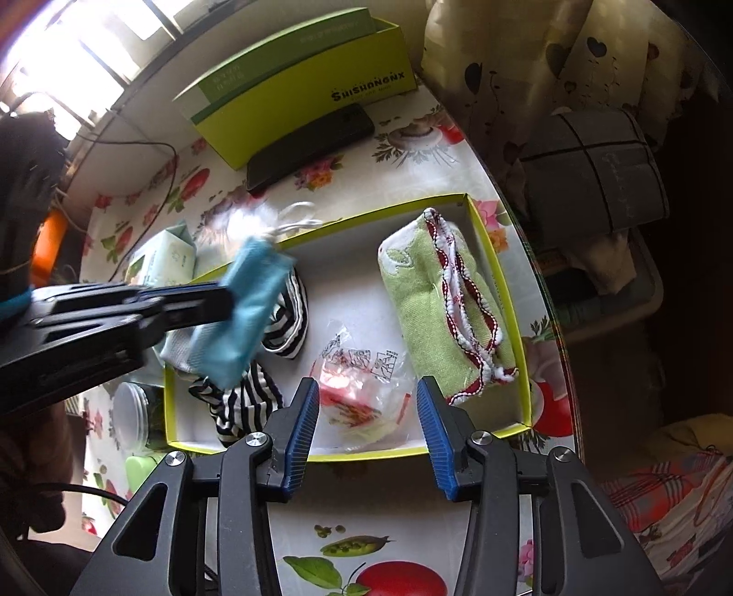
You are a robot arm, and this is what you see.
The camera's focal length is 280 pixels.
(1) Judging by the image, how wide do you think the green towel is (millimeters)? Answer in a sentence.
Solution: It measures about 55 millimeters.
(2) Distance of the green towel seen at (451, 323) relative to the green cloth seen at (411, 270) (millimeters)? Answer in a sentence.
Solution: That's roughly 47 millimeters.
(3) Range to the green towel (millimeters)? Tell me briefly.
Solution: About 133 millimeters.
